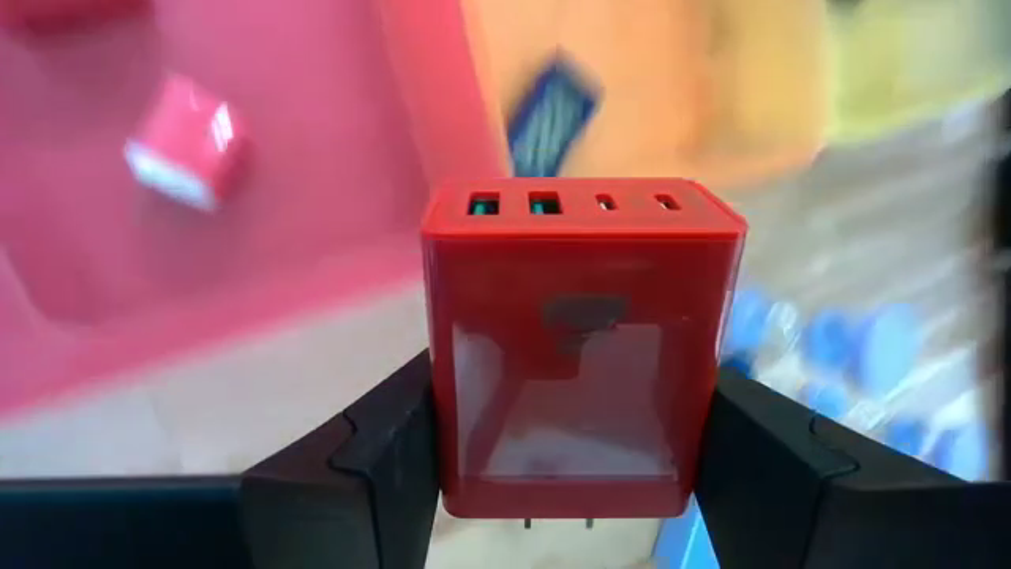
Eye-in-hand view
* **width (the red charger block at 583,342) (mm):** 44
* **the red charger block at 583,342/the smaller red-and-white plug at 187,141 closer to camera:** red charger block
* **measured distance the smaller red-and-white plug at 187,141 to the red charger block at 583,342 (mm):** 191
